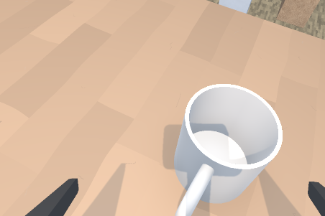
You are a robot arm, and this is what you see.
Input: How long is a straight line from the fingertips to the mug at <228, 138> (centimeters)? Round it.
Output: Distance from the claw tips to the mug at <228, 138> is estimated at 16 cm.
